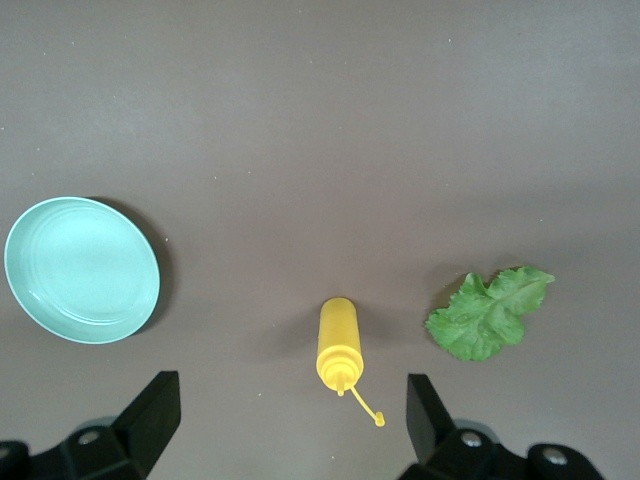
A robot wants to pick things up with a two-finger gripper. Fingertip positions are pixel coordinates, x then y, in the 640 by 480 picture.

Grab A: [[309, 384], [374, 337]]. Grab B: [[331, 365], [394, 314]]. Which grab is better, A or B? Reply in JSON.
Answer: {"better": "A", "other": "finger_hits_object"}

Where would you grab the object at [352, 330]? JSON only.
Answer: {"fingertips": [[315, 377], [371, 356]]}

